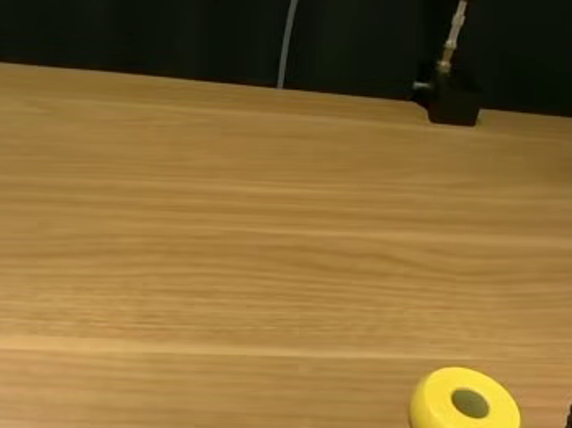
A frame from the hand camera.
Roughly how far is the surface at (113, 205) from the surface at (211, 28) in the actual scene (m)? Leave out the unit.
0.295
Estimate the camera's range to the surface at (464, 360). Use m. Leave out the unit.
0.338
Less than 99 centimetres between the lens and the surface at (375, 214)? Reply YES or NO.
YES
